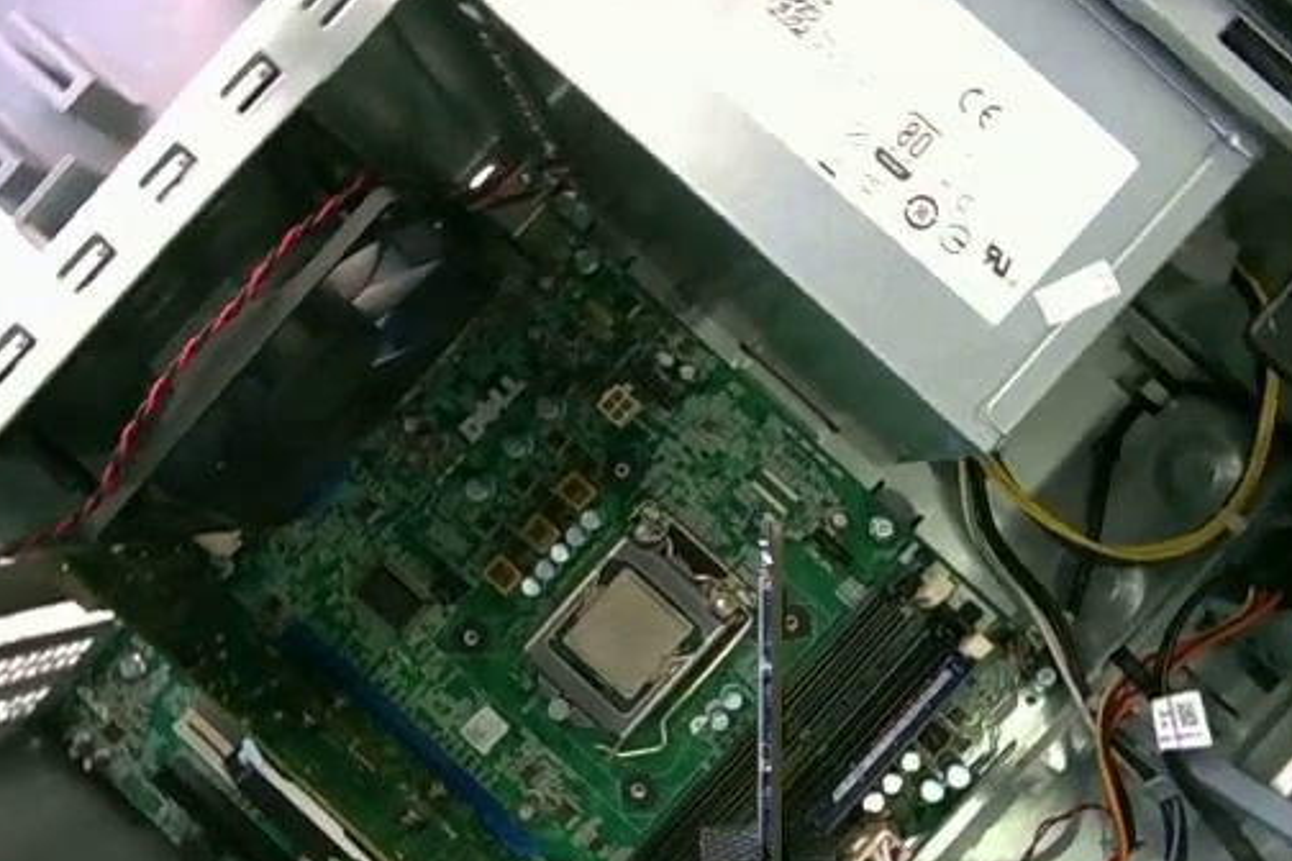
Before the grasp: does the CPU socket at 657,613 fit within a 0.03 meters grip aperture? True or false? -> False
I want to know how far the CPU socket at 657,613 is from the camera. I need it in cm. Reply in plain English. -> The camera sees the CPU socket at 657,613 at a depth of 33.0 centimeters.
